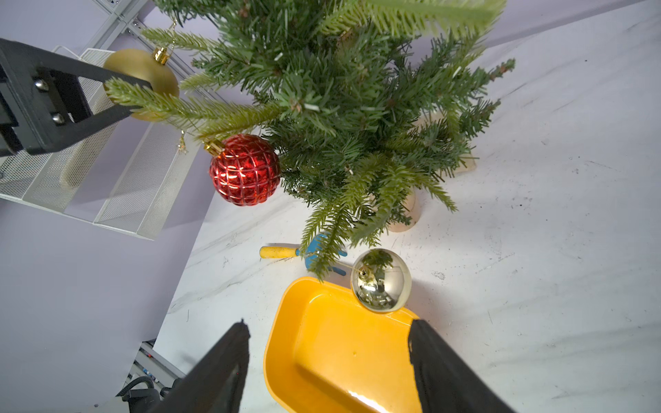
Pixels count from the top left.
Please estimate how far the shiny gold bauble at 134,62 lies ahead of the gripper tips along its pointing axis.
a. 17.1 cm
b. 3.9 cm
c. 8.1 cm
a
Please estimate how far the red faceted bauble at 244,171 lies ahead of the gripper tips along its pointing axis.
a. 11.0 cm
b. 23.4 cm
a
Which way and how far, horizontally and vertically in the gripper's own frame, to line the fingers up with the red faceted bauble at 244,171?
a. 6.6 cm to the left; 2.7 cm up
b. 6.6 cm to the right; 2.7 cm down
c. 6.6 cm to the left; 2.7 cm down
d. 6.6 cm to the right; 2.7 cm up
a
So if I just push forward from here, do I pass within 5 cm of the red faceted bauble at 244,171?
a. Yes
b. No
b
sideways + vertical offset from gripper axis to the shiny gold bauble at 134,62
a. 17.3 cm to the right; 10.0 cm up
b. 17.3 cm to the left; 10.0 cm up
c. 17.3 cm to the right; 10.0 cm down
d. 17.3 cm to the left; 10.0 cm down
b
